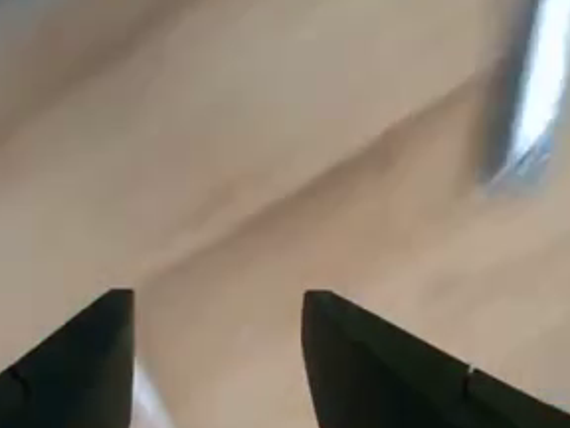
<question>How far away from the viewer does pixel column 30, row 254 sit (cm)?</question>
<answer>The depth is 20.1 centimetres.</answer>
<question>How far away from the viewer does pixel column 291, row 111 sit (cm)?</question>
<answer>The depth is 21.5 centimetres.</answer>
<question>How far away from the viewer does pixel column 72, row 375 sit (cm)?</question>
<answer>The depth is 7.1 centimetres.</answer>
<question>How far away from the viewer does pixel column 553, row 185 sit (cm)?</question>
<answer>The depth is 24.6 centimetres.</answer>
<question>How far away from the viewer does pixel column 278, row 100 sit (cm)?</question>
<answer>The depth is 21.3 centimetres.</answer>
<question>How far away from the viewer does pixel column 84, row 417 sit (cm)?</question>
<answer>The depth is 6.7 centimetres.</answer>
